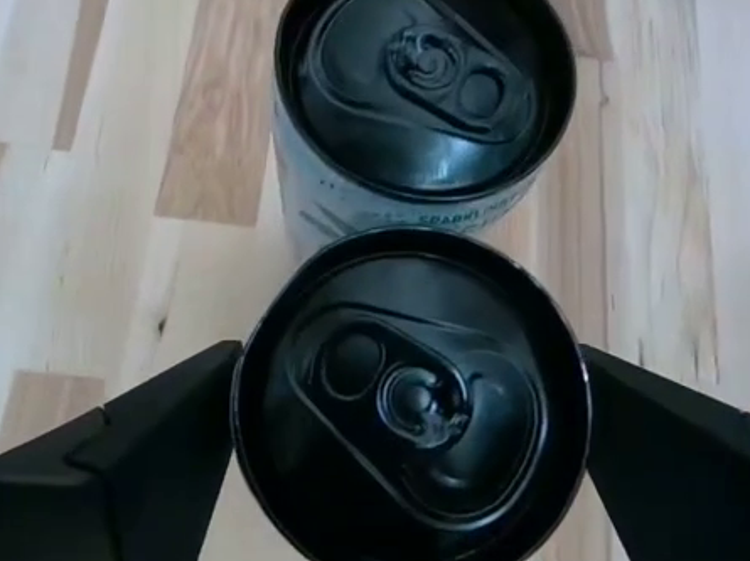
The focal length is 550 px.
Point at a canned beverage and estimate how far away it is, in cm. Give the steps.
Location: (423, 78)
Edges: (275, 110), (570, 110)
Size in pixels = 570 − 275 = 295 px
Physical size ≈ 5.2 cm
Distance from the camera = focal length × physical size / size in pixels = 550 × 5.2 / 295 = 9.7 cm
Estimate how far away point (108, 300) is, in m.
0.234
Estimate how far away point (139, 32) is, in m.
0.268
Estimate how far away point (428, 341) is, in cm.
9.2
